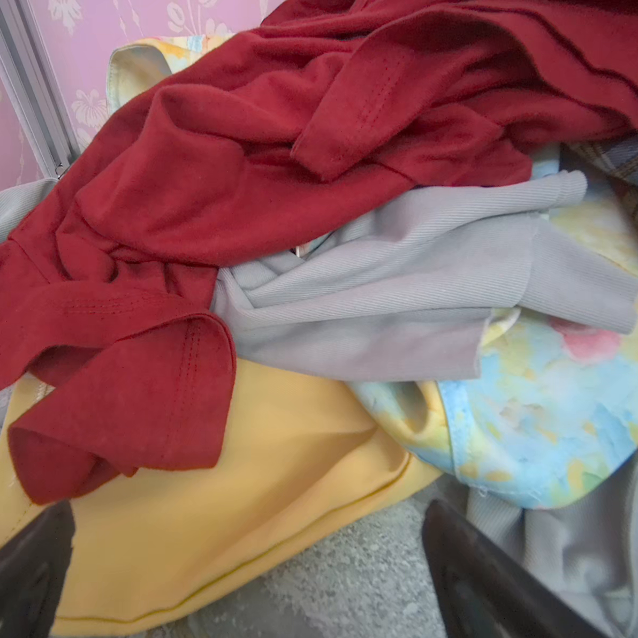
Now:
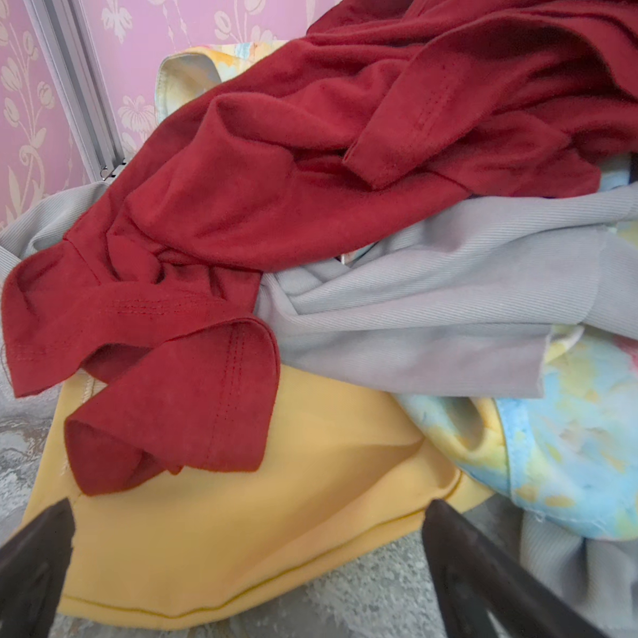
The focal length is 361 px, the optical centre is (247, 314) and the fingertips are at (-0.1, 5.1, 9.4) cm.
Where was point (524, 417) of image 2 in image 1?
[463, 398]
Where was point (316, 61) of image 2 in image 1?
[264, 53]
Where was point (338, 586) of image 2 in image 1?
[295, 575]
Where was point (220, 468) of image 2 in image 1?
[177, 467]
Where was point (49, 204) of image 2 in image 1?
out of view
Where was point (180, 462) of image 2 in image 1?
[134, 464]
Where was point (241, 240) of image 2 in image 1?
[194, 235]
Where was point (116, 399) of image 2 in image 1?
[64, 402]
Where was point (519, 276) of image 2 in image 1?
[461, 263]
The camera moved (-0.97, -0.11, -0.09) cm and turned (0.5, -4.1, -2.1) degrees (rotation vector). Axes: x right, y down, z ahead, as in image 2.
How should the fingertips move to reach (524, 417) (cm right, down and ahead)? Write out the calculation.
Same point in image 1: (463, 398)
Lens distortion: small
Without the rotation = (463, 398) rotated by (-0.5, 4.1, 2.1) degrees = (497, 414)
Disparity in x = 497 − 524 = -27 px
Pixels from centre = 497 − 247 = 250 px
Depth = (focal length × move right − pixels from centre × move ahead) / disparity = (361 × (-0.97) − 250 × (-0.09)) / (-27) = (-350.17 − (-22.5)) / (-27) = -327.67 / (-27) = 12.1 cm
Right of the camera ≈ 9.3 cm
Down from the camera ≈ 3.2 cm
From the fingertips = (right, down, depth) − fingertips = (9.3, 3.2, 12.1) − (-0.1, 5.1, 9.4) = (9.4, -1.9, 2.7) cm
Between the fingers? no
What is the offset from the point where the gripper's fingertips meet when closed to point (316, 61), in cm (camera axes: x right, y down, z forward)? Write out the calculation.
Same point in image 1: (264, 53)
Lens distortion: small
Without the rotation = (264, 53) rotated by (-0.5, 4.1, 2.1) degrees = (299, 57)
Disparity in x = 299 − 316 = -17 px
Pixels from centre = 299 − 247 = 52 px
Depth = (focal length × move right − pixels from centre × move ahead) / disparity = (361 × (-0.97) − 52 × (-0.09)) / (-17) = (-350.17 − (-4.68)) / (-17) = -345.49 / (-17) = 20.3 cm
Right of the camera ≈ 3.9 cm
Down from the camera ≈ -13.3 cm
From the fingertips = (right, down, depth) − fingertips = (3.9, -13.3, 20.3) − (-0.1, 5.1, 9.4) = (4.0, -18.4, 10.9) cm
Between the fingers? no
